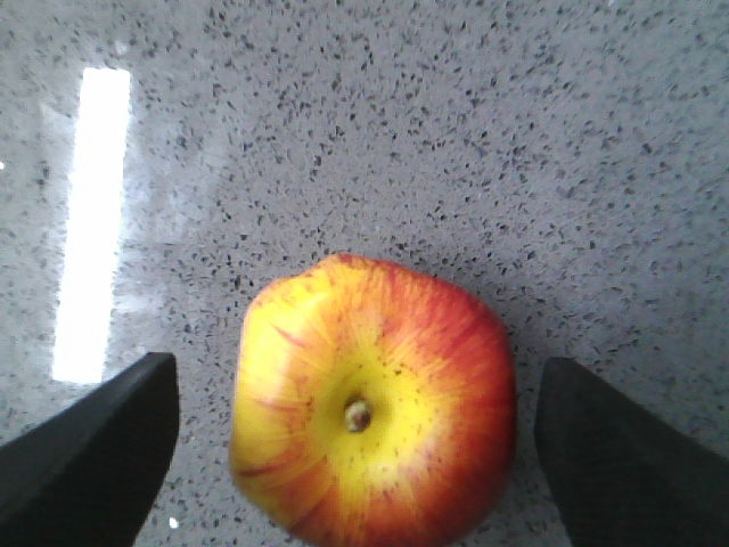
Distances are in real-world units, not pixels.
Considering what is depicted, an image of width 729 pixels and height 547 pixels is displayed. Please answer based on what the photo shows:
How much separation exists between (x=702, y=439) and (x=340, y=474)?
12.7cm

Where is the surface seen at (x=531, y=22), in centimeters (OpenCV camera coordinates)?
(5.4, -7.6, 18.5)

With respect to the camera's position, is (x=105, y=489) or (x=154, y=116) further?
(x=154, y=116)

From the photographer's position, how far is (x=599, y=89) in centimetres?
18.4

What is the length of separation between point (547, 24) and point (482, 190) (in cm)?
5.9

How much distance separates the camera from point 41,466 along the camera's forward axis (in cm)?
7.4

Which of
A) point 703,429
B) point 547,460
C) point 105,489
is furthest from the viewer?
point 703,429

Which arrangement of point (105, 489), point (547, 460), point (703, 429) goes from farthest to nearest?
point (703, 429) > point (547, 460) > point (105, 489)

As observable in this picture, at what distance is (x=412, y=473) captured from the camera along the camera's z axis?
0.117 meters

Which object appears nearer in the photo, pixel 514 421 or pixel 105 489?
pixel 105 489

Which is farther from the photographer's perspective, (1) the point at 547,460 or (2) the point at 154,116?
(2) the point at 154,116

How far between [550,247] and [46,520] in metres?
0.153

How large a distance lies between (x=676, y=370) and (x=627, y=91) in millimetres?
91

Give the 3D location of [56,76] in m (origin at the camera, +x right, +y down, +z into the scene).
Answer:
(-0.102, -0.059, 0.187)

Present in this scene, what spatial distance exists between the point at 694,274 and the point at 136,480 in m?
0.169

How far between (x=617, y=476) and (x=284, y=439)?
64mm

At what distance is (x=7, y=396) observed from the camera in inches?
7.19

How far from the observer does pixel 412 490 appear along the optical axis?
0.382 feet

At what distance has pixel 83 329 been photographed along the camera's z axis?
0.600ft

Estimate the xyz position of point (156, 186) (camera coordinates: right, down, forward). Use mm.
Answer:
(-69, -22, 185)

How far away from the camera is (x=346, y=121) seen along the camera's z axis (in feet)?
0.605

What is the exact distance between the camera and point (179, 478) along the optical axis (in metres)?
0.180

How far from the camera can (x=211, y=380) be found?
18.2 cm
